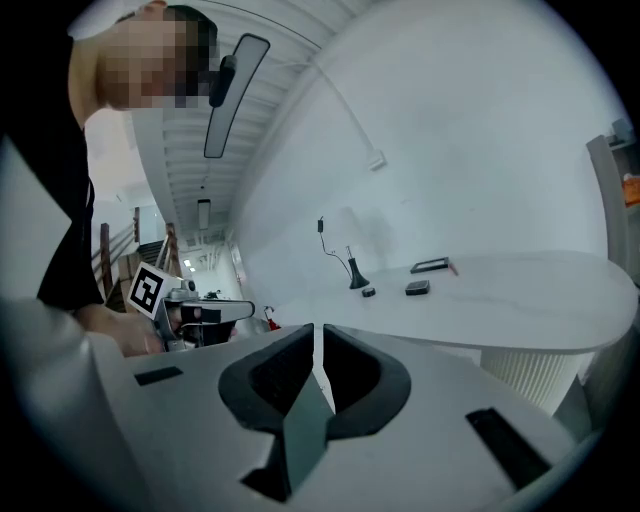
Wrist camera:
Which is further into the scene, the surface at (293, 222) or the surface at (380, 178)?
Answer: Probably the surface at (293, 222).
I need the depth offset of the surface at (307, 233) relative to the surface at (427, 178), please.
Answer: Depth difference is 68cm.
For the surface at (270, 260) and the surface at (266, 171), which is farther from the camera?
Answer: The surface at (270, 260), it's more distant.
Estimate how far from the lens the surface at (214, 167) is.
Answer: The surface at (214, 167) sits about 172cm away.
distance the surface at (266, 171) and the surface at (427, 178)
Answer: Around 160cm.
